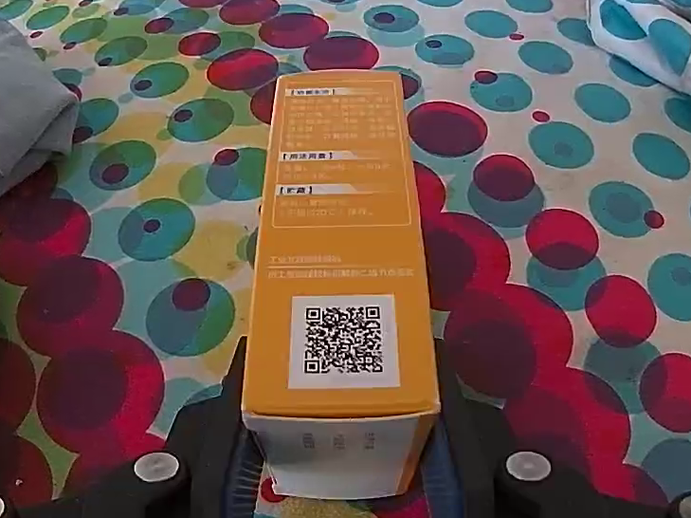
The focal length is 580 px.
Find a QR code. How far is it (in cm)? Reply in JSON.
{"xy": [339, 336], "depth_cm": 9.2}
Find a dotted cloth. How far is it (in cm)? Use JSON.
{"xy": [661, 327], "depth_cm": 14.4}
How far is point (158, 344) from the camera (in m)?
0.146
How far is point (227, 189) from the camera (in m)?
0.183
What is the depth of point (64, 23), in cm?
26.4
